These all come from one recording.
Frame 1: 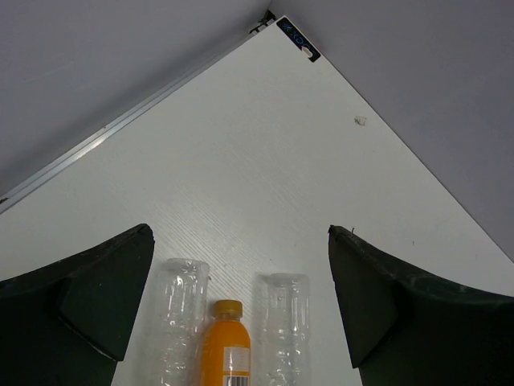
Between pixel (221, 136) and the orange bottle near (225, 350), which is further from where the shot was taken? pixel (221, 136)
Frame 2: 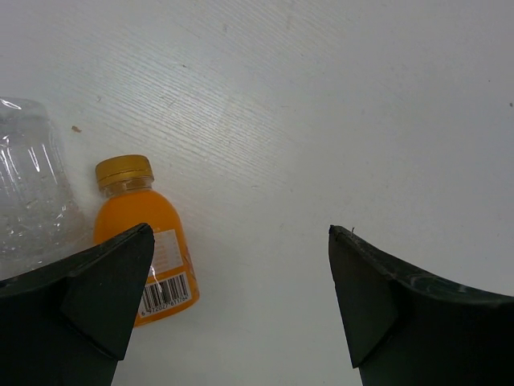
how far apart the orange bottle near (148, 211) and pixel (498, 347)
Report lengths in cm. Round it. 20
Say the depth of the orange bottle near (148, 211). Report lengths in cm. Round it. 22
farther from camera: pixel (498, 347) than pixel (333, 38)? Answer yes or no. no
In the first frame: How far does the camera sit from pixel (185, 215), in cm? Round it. 47
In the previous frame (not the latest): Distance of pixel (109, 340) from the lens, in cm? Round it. 11
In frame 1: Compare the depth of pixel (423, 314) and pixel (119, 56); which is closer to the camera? pixel (423, 314)
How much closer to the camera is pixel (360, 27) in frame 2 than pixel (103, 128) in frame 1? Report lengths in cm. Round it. 15
